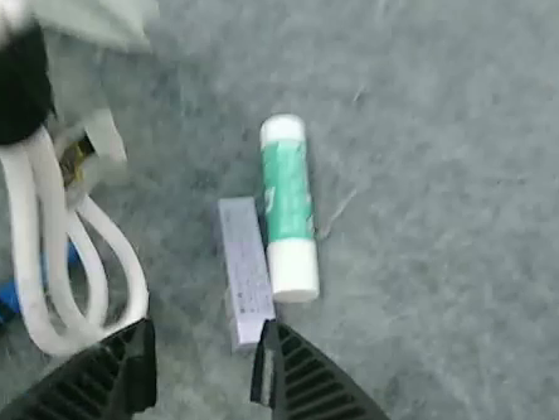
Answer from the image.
At full length, the glue stick measures close to 8.0 cm.
The distance from the camera to the glue stick is 22.7 cm.
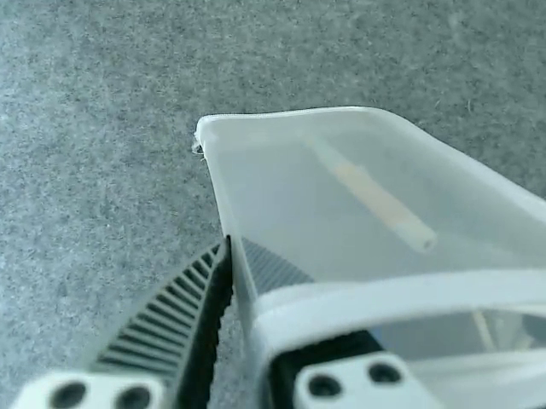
At full length, the pale stick measures close to 7.9 cm.
The distance from the camera to the pale stick is 19.1 cm.
